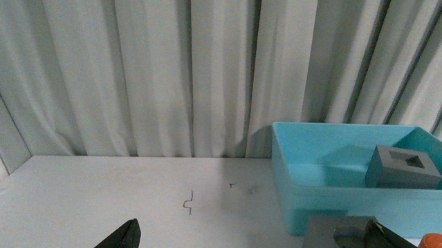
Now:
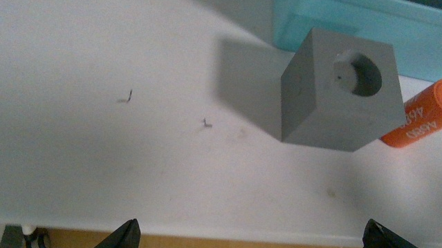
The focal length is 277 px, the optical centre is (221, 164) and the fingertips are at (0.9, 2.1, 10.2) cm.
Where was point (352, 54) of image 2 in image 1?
[347, 228]
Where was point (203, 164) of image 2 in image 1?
out of view
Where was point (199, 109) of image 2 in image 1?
out of view
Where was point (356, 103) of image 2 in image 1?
out of view
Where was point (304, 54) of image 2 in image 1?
[310, 235]
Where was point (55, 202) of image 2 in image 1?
out of view
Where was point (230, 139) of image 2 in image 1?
out of view
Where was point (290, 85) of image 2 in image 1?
out of view
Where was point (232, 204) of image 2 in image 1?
out of view
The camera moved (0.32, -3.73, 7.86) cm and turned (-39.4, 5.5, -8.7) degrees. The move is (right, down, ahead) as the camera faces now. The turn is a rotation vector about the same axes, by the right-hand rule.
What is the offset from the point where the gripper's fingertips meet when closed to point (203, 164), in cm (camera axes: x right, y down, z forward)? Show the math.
In image 1: out of view, so can't triangulate
Depth by eye ≈ 28.7 cm
Right of the camera = (x - centre x) · depth / focal length = (203 - 221) · 28.7 / 277 = -1.9 cm
Down from the camera = (y - centre y) · depth / focal length = (164 - 164) · 28.7 / 277 = 0.0 cm
From the fingertips = (right, down, depth) - fingertips = (-1.9, 0.0, 28.7) - (0.9, 2.1, 10.2) = (-2.8, -2.1, 18.5) cm
Would the fingertips close on that exact spot? no
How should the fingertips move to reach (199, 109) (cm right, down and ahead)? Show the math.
In image 1: out of view, so can't triangulate
Depth by eye ≈ 30.8 cm
Right of the camera = (x - centre x) · depth / focal length = (199 - 221) · 30.8 / 277 = -2.4 cm
Down from the camera = (y - centre y) · depth / focal length = (109 - 164) · 30.8 / 277 = -6.1 cm
From the fingertips = (right, down, depth) - fingertips = (-2.4, -6.1, 30.8) - (0.9, 2.1, 10.2) = (-3.3, -8.2, 20.6) cm
Would the fingertips close on that exact spot? no
